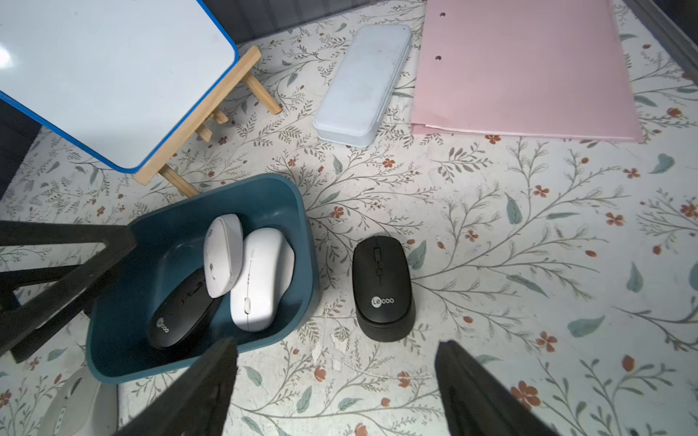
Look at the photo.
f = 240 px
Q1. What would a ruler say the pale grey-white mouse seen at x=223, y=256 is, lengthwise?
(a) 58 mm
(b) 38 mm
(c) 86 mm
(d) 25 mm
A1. (c) 86 mm

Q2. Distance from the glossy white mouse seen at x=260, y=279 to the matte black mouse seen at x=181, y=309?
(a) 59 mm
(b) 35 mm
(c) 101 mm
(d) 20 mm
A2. (c) 101 mm

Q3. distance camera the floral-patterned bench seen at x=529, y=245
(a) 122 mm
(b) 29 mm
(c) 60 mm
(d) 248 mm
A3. (d) 248 mm

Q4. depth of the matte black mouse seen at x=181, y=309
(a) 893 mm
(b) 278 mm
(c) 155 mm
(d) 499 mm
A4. (b) 278 mm

